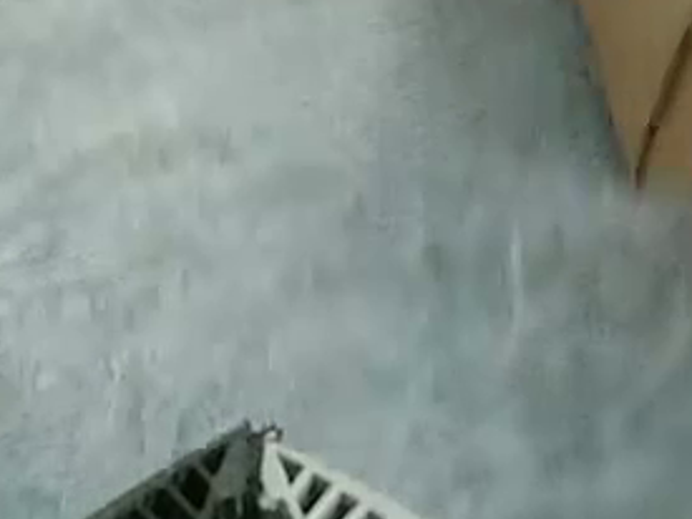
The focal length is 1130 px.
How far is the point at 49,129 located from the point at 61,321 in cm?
4.4

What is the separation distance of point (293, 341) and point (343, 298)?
1.2 cm

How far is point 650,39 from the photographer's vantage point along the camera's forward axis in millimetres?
193

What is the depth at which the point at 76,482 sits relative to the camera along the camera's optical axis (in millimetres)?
185

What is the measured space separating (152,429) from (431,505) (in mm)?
48

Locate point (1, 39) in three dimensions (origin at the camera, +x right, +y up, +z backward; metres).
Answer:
(-0.072, 0.046, -0.239)

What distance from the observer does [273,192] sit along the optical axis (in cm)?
21.5

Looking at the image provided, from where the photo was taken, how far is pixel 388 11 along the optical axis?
240 millimetres

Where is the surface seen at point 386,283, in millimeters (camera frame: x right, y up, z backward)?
(7, -4, -203)

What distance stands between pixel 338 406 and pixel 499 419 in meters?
0.027

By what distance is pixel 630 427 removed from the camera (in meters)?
0.187

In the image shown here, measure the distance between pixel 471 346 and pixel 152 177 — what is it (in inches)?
2.75

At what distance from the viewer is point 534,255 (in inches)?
8.09

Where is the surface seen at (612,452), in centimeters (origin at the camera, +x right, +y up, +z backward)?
(4.3, -3.1, -18.5)

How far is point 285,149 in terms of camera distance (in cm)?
22.0

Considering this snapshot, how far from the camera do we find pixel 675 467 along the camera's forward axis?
183 millimetres

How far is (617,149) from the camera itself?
218 mm

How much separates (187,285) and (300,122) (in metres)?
0.042
